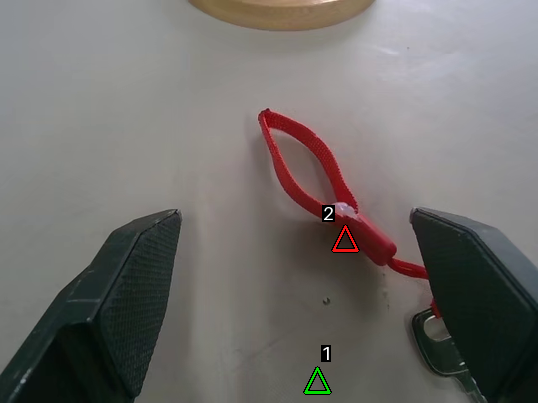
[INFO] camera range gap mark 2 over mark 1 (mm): 23
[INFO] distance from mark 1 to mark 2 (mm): 45
